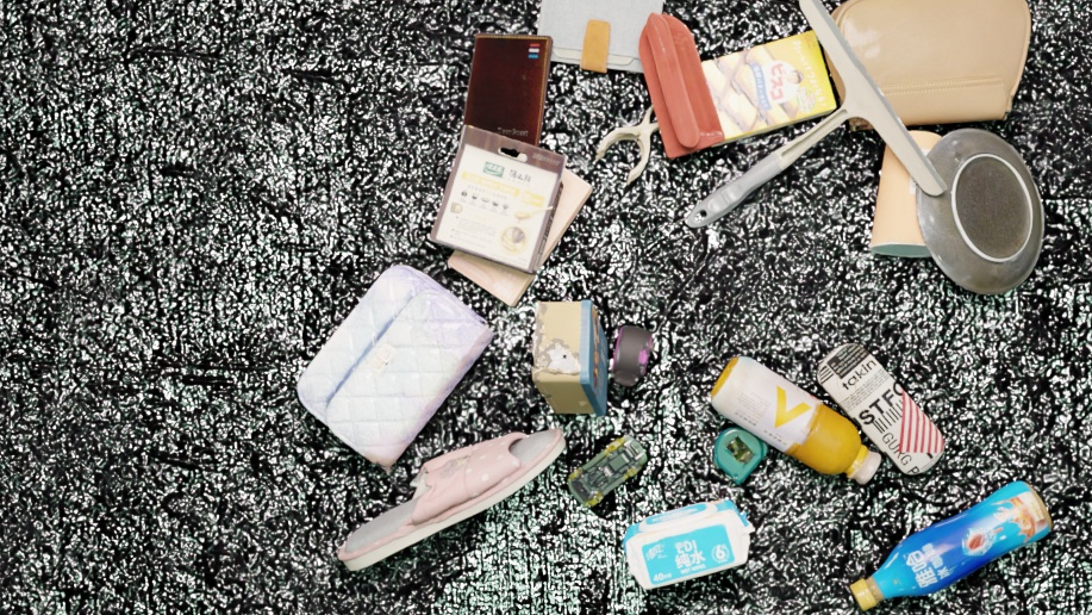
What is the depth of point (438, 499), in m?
1.12
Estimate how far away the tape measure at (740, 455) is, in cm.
118.7
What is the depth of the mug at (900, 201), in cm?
115.7
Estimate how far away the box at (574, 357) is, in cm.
111.6
